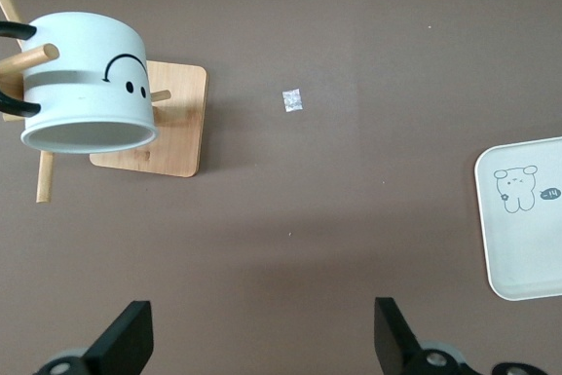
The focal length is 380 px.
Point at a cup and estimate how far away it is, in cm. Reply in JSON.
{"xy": [86, 104], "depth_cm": 25.8}
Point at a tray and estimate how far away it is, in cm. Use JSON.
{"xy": [536, 185], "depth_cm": 52.5}
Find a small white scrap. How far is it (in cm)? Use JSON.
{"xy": [291, 96], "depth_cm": 54.3}
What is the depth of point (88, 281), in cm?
57.2
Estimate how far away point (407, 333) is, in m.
0.119
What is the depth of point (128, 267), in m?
0.568
